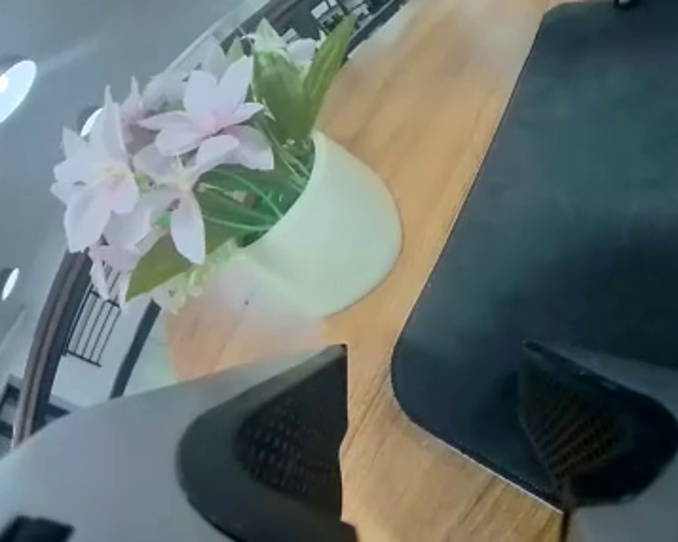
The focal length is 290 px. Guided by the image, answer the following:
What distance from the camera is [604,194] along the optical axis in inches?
3.91

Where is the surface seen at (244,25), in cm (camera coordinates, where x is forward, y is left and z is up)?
(56.3, 27.7, 56.9)

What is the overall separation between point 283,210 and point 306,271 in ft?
0.118

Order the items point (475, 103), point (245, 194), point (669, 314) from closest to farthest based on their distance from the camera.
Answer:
point (669, 314) → point (245, 194) → point (475, 103)

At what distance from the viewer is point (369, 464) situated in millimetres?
145

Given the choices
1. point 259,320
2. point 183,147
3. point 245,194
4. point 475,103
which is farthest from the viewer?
point 259,320

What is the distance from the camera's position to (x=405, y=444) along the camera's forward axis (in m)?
0.135

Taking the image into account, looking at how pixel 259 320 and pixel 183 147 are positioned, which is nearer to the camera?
pixel 183 147

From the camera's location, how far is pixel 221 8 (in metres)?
4.082

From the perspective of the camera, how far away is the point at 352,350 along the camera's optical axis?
18.4 centimetres

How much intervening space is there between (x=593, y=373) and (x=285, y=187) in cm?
15.7

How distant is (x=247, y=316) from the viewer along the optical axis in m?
0.294

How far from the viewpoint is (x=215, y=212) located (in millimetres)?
146

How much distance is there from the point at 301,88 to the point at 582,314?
7.88 inches

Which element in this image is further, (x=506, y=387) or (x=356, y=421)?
(x=356, y=421)

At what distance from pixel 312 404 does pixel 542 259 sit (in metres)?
0.118

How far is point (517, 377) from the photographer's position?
108 millimetres

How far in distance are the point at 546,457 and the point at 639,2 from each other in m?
0.364

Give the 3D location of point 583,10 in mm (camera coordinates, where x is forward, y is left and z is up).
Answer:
(140, -233, 261)

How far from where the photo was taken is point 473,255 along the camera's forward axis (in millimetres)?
147

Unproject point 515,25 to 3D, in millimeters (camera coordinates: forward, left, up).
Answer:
(207, -186, 279)

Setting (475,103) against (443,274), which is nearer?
(443,274)

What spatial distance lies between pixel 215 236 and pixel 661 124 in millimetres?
261
